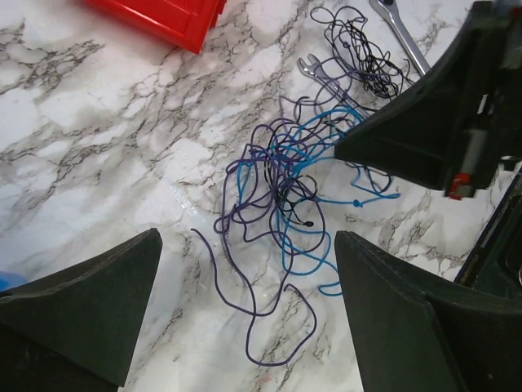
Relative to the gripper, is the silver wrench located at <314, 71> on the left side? No
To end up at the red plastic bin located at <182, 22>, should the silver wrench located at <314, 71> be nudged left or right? Left
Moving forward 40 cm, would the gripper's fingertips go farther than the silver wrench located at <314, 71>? Yes
